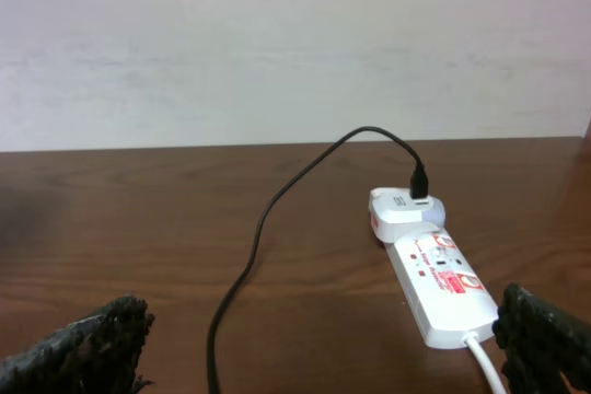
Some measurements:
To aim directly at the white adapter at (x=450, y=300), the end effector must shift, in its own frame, down.
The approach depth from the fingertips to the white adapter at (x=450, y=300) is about 15.1 centimeters.
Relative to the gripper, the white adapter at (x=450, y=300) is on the right.
